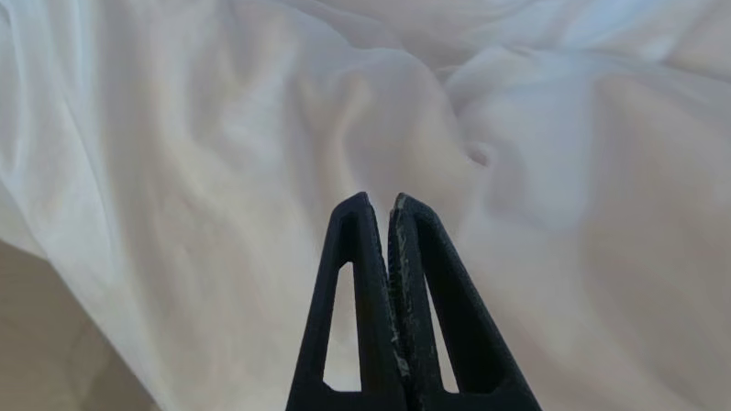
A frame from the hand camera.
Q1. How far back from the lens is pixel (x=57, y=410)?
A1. about 110.1 cm

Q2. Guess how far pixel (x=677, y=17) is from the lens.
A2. about 28.2 cm

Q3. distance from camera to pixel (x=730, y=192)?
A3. about 26.9 cm

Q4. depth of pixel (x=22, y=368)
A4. about 114.0 cm

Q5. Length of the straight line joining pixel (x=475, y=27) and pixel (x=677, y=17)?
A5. about 9.9 cm

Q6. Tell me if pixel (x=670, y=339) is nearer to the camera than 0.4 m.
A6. yes

